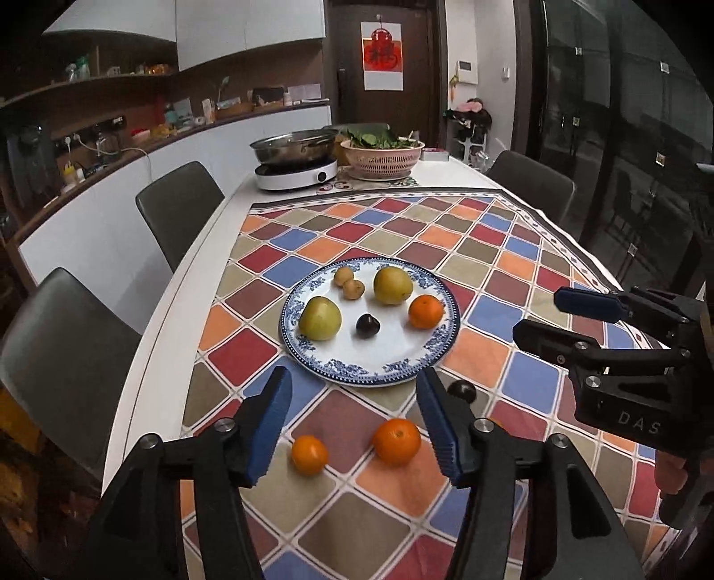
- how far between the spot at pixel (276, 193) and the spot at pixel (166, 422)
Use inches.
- About 25.7 in
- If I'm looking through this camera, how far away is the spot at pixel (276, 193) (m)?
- About 0.713 m
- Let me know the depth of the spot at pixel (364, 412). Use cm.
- About 24.9 cm
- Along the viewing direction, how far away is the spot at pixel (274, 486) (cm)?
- About 19.4 cm
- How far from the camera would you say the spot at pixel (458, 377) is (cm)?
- About 26.9 cm
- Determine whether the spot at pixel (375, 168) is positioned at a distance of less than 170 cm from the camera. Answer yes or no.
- Yes
